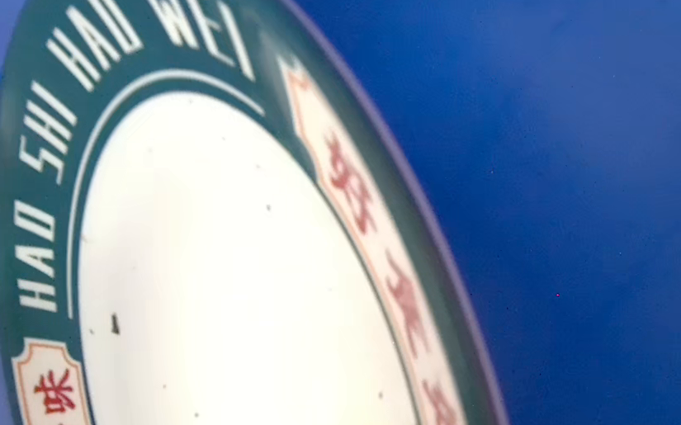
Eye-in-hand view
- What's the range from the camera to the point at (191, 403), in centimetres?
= 14.7
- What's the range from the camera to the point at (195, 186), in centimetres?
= 12.6
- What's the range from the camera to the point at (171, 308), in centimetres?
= 14.7
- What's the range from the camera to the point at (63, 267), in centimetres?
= 18.1
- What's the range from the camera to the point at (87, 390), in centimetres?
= 18.8
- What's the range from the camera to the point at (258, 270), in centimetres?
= 11.7
